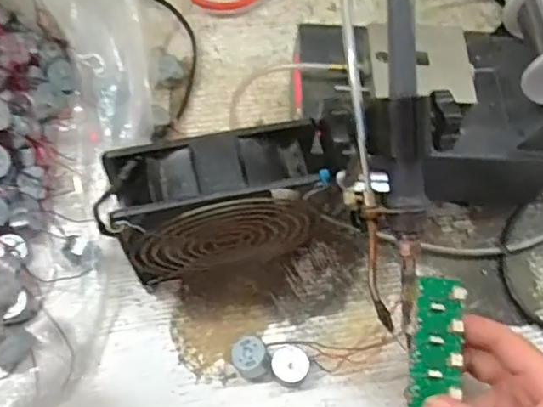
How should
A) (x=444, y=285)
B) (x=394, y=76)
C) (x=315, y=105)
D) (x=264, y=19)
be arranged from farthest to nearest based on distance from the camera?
(x=264, y=19) → (x=315, y=105) → (x=444, y=285) → (x=394, y=76)

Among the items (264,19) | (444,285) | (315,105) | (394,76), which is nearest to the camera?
(394,76)

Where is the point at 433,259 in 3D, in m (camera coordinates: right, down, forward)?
(0.120, 0.041, 0.407)

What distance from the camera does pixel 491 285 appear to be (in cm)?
40.0

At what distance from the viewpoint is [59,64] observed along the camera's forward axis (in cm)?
43.4

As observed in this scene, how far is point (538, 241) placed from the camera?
1.361ft

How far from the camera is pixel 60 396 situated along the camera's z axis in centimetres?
34.4

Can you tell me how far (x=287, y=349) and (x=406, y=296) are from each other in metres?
0.10

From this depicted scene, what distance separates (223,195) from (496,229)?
0.24 meters

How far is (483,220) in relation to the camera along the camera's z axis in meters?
0.43

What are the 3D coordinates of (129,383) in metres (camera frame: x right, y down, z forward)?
(-0.091, 0.116, 0.353)

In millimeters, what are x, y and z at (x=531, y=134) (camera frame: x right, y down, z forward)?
(170, -45, 361)

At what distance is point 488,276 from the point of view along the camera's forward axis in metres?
0.40

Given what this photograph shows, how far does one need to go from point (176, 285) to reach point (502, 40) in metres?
0.29

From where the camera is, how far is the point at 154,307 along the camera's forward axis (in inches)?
14.87

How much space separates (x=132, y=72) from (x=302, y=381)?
0.821ft

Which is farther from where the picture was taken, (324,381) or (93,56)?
(93,56)

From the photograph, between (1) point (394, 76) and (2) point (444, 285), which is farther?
(2) point (444, 285)

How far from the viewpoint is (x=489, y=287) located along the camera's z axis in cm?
39.9

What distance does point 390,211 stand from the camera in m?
0.29

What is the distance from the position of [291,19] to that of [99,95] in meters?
0.19

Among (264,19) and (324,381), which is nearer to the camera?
(324,381)

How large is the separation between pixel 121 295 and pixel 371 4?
343 millimetres
